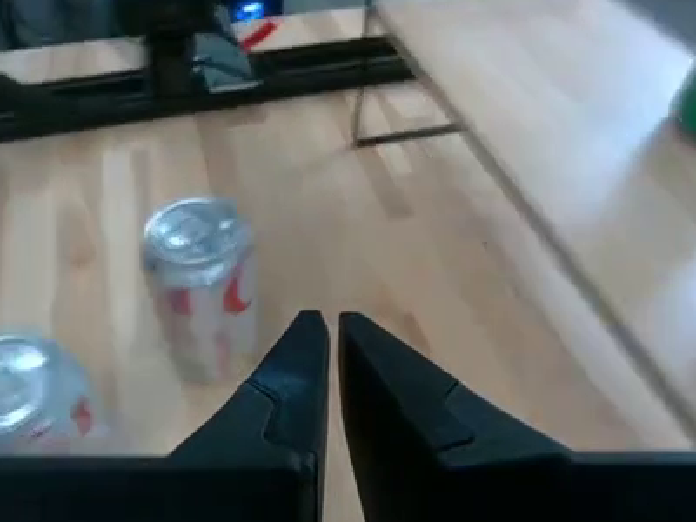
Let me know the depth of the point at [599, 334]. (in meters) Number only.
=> 0.434
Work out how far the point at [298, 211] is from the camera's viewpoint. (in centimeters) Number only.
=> 49.7
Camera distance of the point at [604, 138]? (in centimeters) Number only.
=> 35.0
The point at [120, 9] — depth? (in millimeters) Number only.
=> 484
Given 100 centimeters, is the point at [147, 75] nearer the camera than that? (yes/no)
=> yes
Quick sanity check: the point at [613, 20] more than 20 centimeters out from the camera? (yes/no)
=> yes
